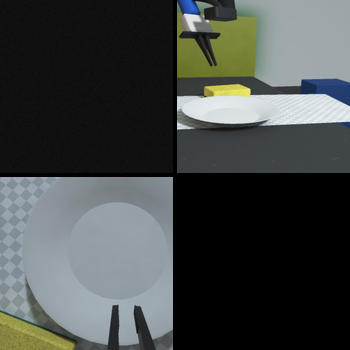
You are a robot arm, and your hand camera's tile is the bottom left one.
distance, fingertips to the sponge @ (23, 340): 121mm
